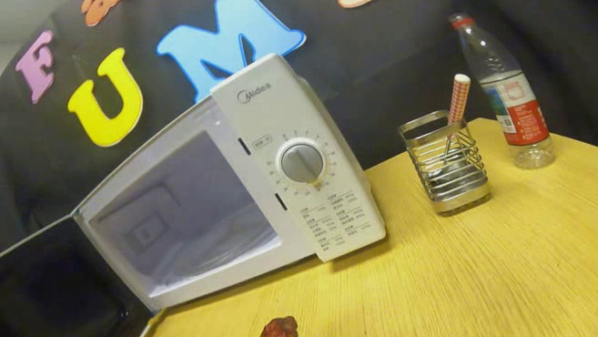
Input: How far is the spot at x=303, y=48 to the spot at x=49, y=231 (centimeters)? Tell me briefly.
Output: About 65.8 cm, straight-line.
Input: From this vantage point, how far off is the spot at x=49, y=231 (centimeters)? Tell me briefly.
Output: I'd say 29.8 cm.
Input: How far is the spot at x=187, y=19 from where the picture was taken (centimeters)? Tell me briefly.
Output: I'd estimate 70.6 cm.
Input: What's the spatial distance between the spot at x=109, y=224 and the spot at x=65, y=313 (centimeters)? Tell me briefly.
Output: 18.9 cm or so.
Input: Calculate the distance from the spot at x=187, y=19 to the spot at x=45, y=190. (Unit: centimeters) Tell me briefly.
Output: Looks like 84.5 cm.
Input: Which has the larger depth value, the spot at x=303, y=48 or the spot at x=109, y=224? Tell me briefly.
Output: It's the spot at x=303, y=48.
